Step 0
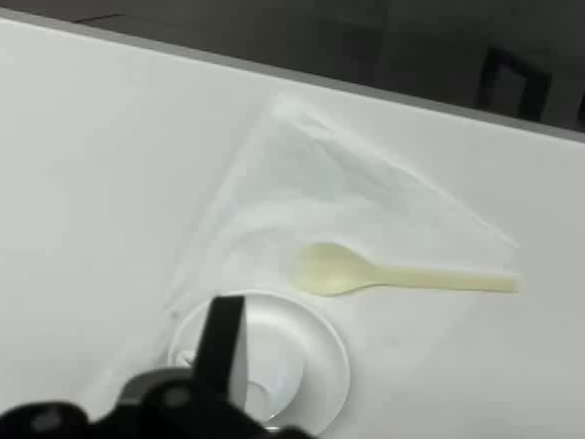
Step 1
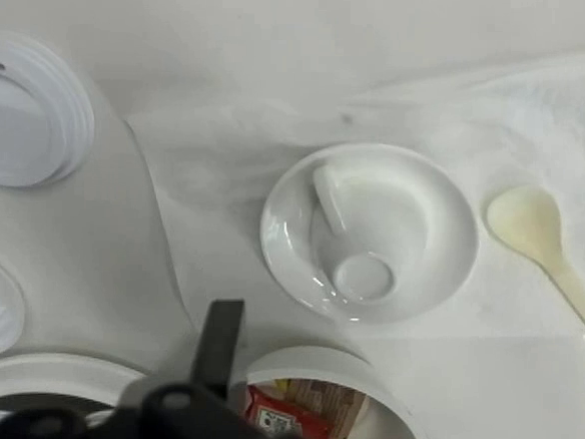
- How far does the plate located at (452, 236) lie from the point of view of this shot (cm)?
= 39.5
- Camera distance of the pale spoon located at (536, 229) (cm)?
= 39.1
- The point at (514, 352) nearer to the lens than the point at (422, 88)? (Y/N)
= N
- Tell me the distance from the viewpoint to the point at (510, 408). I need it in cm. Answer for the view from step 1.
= 47.3
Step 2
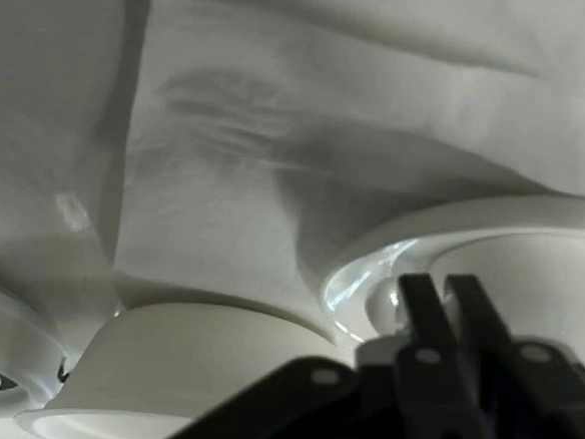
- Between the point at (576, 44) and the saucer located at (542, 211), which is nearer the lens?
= point at (576, 44)
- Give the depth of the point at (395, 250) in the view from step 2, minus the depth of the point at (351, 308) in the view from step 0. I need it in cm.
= -28.9
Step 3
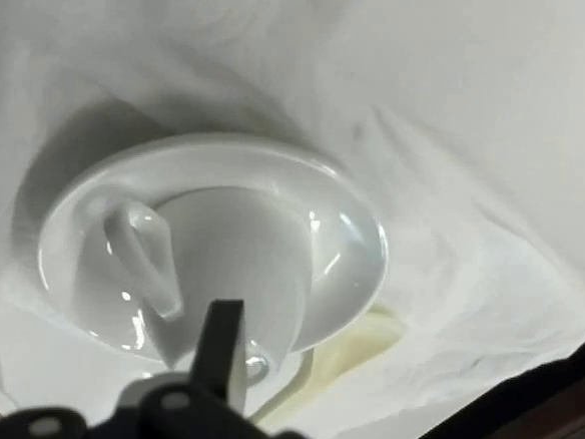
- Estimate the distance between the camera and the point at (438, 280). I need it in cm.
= 29.2
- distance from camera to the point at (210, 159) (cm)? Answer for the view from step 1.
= 40.2
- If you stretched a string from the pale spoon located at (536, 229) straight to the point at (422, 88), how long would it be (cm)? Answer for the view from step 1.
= 10.0
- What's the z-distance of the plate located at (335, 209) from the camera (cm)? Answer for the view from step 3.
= 24.6
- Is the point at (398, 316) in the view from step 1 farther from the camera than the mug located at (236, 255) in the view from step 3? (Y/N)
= Y
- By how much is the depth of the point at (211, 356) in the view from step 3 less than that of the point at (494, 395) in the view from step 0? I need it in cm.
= 36.2
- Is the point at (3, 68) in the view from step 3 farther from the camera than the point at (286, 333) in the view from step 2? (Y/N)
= N
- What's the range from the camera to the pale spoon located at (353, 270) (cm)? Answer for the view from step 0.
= 46.7
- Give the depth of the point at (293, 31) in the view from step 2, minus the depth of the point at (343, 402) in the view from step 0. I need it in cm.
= -34.8
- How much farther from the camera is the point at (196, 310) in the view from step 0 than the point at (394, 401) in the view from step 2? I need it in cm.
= 37.8
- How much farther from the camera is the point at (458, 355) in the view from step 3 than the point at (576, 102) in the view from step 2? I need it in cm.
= 18.4
